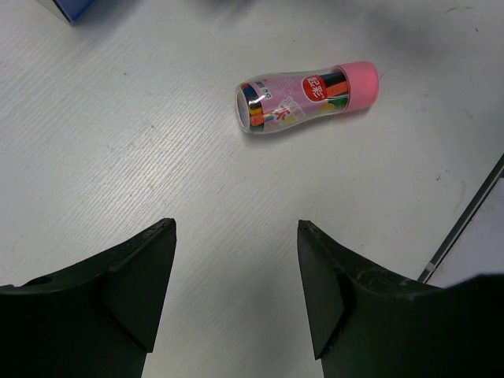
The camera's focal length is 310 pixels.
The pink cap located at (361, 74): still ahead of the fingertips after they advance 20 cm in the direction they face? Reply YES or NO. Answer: NO
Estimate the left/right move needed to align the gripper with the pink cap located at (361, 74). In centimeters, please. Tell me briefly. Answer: 10.4 cm right to line up with the pink cap located at (361, 74).
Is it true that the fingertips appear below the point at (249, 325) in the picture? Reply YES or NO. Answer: NO.
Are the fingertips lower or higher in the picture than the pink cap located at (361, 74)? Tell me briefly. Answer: In the picture, the fingertips appear lower than the pink cap located at (361, 74).
